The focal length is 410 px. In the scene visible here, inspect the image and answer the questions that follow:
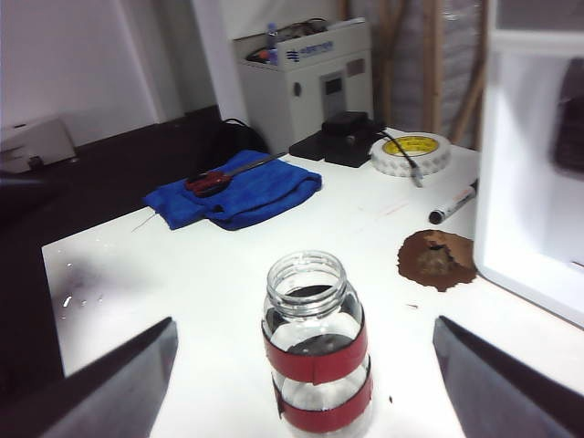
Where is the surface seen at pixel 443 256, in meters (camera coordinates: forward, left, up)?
(0.442, -0.156, -0.041)

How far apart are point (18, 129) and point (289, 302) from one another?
375.9cm

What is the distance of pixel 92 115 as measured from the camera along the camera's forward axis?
3.427 m

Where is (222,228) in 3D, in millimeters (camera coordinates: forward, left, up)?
(555, 100, -14)

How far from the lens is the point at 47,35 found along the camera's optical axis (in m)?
3.051

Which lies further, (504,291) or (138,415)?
(504,291)

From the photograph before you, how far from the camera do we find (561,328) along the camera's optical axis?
1.117 ft

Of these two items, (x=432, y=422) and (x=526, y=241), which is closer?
(x=432, y=422)

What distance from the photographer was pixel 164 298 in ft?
1.461

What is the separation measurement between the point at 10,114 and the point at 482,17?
332.7 centimetres

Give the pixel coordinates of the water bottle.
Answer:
(316, 347)

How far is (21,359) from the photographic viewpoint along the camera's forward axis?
411mm

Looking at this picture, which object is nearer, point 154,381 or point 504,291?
point 154,381

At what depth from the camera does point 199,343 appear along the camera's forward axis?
1.250ft

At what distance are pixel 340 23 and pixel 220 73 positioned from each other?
0.672m

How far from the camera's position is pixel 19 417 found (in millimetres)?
68

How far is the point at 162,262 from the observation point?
50.8cm

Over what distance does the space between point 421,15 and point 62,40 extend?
2.612 metres
